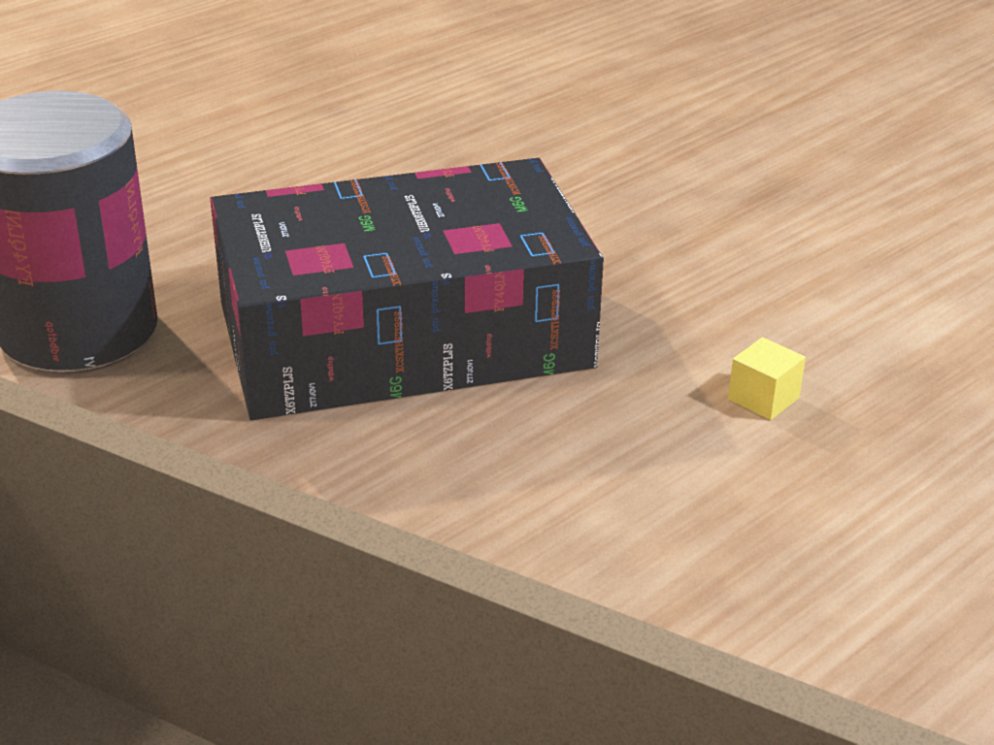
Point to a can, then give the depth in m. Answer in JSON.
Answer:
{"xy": [71, 235], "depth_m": 0.673}

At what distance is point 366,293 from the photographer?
2.190ft

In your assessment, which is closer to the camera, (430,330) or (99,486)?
(99,486)

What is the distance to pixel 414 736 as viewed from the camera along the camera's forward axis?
477mm

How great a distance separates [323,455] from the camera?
26.39 inches

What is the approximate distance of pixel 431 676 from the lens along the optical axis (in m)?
0.457

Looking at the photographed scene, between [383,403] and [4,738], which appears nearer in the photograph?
[4,738]

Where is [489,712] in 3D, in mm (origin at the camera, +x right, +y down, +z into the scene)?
(-2, 98, 453)

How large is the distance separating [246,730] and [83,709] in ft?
0.217

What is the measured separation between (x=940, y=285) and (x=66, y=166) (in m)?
0.426

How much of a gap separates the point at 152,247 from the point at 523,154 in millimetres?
221

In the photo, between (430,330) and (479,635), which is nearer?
(479,635)

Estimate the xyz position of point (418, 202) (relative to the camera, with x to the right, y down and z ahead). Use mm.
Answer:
(-36, -79, 728)

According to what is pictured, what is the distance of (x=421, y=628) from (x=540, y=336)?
27.6cm

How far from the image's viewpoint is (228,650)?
1.647ft

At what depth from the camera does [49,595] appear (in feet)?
1.767

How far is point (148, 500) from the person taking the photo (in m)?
0.481

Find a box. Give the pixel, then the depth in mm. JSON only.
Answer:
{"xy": [405, 285], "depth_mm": 670}

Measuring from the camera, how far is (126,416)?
691 millimetres
